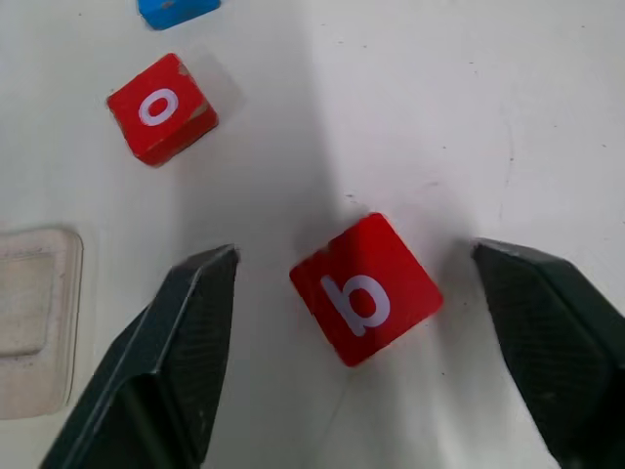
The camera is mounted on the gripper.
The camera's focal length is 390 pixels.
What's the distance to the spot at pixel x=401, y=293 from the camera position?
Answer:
9.7 cm
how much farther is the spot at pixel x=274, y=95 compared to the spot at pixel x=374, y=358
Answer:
2.6 cm
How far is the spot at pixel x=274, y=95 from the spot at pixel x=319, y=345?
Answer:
8.3 cm
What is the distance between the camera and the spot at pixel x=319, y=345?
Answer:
10.8 cm
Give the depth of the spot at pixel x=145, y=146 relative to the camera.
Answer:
12.3 cm
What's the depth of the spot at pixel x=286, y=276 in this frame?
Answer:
11.4 cm
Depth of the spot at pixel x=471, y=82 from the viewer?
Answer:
12.2 cm
